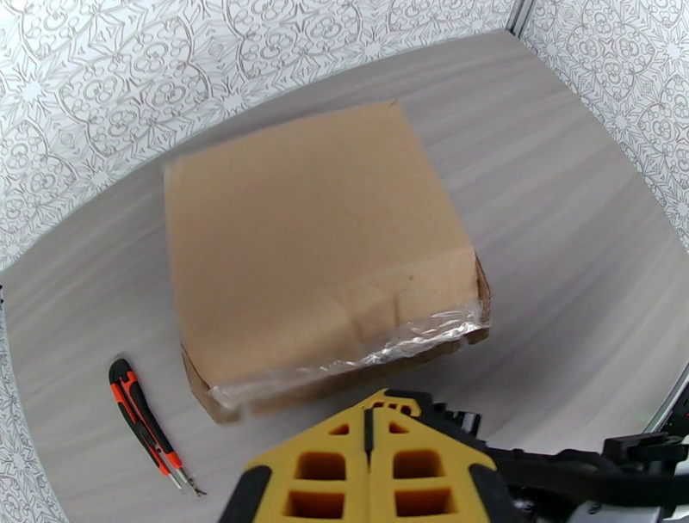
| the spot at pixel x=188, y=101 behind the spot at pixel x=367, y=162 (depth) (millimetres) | 141 |
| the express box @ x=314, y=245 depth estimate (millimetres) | 264 |
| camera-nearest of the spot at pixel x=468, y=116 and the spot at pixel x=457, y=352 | spot at pixel x=457, y=352 |
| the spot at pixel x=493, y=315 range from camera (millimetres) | 387 |
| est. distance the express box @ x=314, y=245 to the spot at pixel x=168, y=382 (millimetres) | 253 |
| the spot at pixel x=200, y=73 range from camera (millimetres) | 409 |
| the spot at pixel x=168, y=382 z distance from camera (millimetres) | 344 |
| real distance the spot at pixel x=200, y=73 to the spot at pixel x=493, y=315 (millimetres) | 483 |
